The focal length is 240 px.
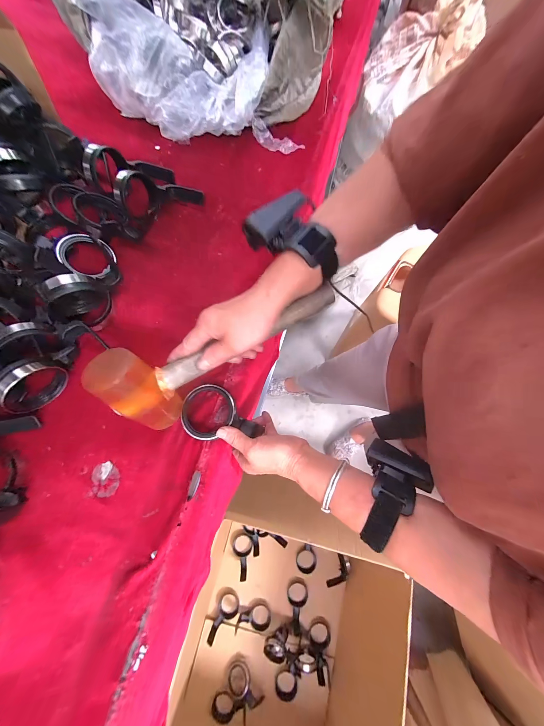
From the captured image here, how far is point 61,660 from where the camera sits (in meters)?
0.26

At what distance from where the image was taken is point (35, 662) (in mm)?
255

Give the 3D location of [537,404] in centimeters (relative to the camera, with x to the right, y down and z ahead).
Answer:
(13.9, 2.2, 12.5)

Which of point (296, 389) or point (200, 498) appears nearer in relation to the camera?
point (200, 498)

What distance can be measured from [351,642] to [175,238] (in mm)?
1302

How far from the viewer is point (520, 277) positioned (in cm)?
13.4

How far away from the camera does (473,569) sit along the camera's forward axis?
17.9cm

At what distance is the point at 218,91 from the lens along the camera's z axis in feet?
1.46

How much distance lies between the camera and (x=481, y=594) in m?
0.17

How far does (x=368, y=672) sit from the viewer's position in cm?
75.6

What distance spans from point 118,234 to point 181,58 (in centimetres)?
37.6

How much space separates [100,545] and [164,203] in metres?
0.53

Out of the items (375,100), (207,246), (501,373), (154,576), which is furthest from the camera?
(375,100)

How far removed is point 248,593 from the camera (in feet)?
2.74

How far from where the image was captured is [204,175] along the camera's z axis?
0.56 m

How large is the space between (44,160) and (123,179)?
0.517ft

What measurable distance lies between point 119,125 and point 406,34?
3.375 ft

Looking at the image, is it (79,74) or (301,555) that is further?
(301,555)

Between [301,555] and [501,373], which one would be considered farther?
[301,555]

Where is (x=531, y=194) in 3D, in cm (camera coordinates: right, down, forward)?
(14.5, -9.4, 13.4)

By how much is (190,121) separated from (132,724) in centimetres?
85.9

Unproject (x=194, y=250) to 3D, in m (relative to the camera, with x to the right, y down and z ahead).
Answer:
(-0.132, -0.192, 0.408)

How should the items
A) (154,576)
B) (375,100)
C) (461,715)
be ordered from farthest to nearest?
(375,100)
(461,715)
(154,576)
